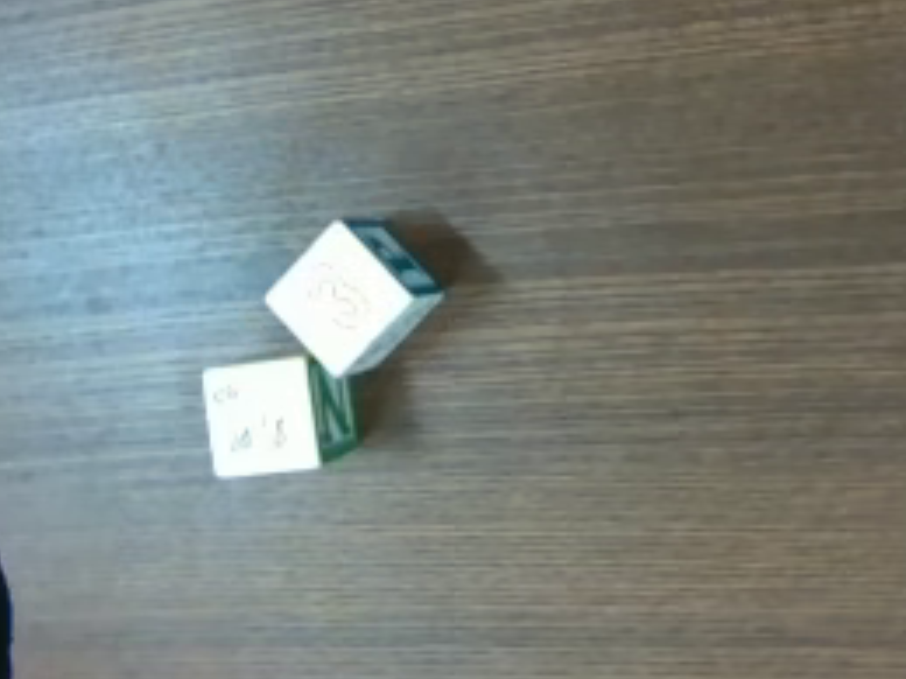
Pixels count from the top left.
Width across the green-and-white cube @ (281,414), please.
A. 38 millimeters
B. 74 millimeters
A. 38 millimeters

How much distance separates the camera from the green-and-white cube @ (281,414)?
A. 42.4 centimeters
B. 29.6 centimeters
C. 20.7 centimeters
B. 29.6 centimeters

